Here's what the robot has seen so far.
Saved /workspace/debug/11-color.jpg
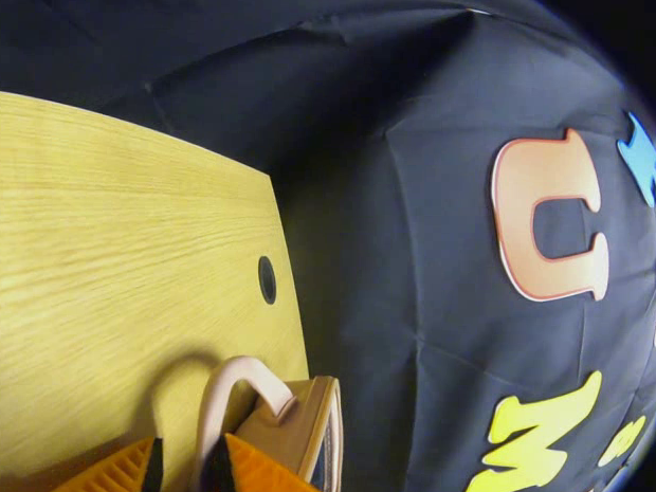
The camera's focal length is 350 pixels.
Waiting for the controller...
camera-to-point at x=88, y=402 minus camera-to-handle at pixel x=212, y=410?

-3.5 cm

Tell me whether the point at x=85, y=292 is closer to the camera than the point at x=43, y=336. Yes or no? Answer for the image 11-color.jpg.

no

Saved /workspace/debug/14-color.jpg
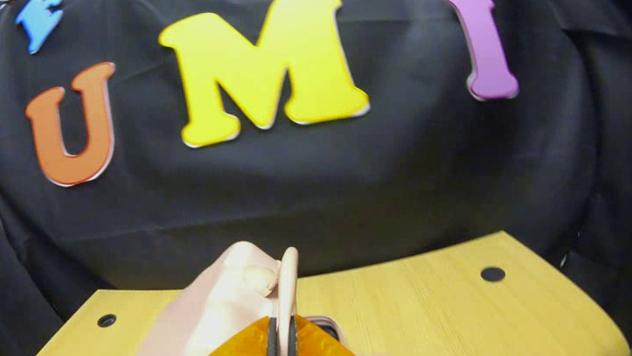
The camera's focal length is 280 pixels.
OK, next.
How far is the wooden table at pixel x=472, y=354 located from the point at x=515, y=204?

38.9 cm

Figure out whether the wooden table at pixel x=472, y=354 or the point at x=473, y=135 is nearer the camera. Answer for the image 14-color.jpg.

the wooden table at pixel x=472, y=354

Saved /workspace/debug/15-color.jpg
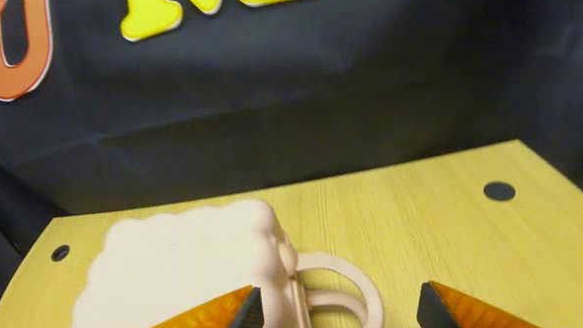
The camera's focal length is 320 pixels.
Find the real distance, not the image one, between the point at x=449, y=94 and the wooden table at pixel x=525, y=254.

28.4 cm

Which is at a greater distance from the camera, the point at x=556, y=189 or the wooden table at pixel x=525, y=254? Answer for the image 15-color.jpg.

the point at x=556, y=189

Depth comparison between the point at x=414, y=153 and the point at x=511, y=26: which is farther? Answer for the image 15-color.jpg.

the point at x=414, y=153

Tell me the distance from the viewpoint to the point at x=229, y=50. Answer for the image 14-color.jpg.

39.7 cm

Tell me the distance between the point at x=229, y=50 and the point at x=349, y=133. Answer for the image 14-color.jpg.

25.3 cm

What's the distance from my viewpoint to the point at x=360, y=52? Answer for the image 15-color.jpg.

37.7 cm

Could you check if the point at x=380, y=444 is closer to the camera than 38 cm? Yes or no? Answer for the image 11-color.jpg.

no

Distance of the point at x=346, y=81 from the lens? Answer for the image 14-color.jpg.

41.4 cm

